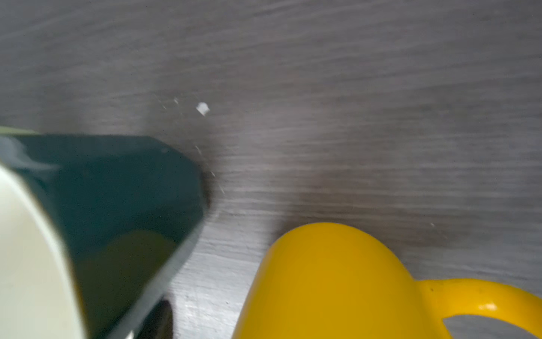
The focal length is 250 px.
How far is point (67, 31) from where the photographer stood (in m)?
0.169

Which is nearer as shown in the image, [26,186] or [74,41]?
[26,186]

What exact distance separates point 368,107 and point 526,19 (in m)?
0.068

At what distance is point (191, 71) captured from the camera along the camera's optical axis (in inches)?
6.26

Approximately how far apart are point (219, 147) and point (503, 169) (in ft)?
0.476

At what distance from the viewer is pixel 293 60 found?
149mm

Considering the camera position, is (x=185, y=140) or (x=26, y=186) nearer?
(x=26, y=186)

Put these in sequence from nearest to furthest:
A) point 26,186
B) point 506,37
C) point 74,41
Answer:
1. point 26,186
2. point 506,37
3. point 74,41

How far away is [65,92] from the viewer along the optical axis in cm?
17.6

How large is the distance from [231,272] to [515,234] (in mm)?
152

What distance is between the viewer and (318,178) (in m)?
0.156

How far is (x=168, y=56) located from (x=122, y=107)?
50mm

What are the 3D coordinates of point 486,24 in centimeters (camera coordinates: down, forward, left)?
(-6.1, 13.6, -9.6)

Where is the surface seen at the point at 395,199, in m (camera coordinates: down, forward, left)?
(0.016, 0.151, -0.066)

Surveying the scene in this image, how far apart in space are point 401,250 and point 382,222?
18 millimetres

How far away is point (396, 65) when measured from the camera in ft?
0.469

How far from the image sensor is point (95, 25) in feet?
0.541

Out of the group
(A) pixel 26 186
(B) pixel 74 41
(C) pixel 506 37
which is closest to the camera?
(A) pixel 26 186

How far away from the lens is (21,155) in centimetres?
5.7

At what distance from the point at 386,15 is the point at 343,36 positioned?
2.1 cm

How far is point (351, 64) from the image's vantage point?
146 millimetres

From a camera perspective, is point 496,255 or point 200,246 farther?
point 200,246

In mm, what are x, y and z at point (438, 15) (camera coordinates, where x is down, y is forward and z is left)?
(-68, 138, -78)
